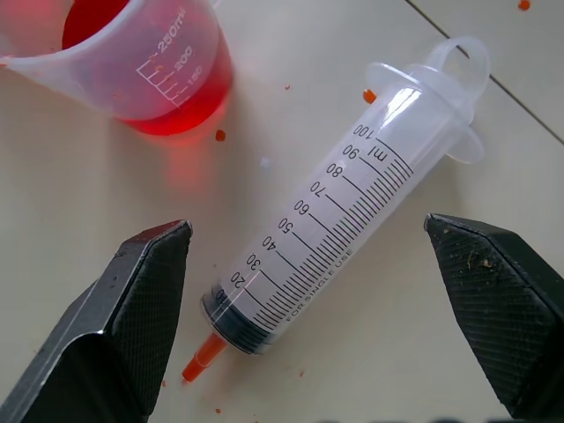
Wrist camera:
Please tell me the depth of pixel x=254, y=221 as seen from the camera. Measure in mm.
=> 172 mm
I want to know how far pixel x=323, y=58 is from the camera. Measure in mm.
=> 170 mm
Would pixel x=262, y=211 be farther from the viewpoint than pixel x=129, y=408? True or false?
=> true
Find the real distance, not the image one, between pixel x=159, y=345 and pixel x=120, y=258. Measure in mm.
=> 19 mm
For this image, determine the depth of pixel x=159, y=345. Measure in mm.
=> 71 mm
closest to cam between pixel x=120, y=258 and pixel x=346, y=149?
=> pixel x=120, y=258
